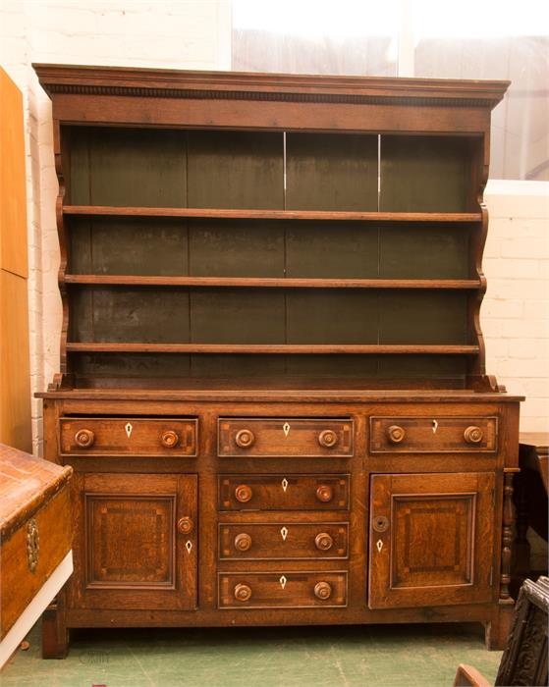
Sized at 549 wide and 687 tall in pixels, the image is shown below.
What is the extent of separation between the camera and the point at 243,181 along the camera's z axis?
213 cm

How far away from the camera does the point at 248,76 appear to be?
1.84 meters

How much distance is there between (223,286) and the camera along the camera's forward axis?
6.63 feet

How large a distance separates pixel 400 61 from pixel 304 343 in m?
1.56

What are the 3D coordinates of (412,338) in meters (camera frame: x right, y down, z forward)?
(0.66, -0.03, 2.18)

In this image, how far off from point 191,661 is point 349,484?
2.93ft

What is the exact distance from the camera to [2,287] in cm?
185

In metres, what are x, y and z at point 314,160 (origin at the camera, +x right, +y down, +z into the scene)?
(0.19, -0.86, 2.14)

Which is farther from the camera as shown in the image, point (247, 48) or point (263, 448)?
point (247, 48)

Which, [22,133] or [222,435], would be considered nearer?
[222,435]

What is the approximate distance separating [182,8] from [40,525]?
2.33 m

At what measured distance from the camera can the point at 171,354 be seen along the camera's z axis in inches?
82.7

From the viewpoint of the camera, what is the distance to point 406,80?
1.86m

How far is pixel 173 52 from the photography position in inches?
85.8

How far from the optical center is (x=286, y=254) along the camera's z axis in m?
2.14

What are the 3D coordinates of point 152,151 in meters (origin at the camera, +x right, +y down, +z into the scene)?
(-0.56, -0.88, 2.09)

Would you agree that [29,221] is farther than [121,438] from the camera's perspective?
Yes

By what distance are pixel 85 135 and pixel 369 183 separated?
133cm

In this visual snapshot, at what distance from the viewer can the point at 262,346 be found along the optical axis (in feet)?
6.42

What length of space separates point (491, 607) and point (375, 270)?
149 centimetres

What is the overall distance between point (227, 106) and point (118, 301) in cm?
98
